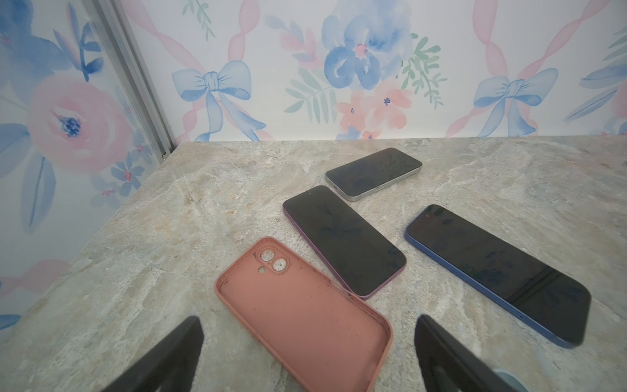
Prompt: Judged from the camera's view, is the sentence 'the phone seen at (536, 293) is not on the gripper's right' false or true?
Response: False

Prompt: If the phone were dragged vertically to the bottom of the photo, would the bottom-right quarter contain it?
Response: Yes

